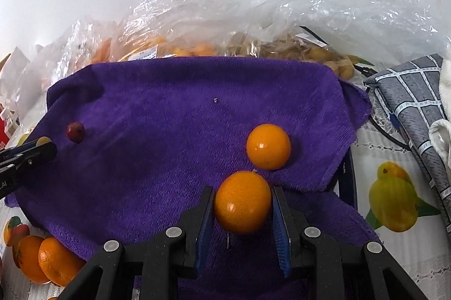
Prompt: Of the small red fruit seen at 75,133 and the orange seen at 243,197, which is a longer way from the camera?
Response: the small red fruit

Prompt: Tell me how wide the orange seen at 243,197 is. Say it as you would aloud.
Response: three centimetres

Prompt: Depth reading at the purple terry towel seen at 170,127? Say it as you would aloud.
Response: nineteen centimetres

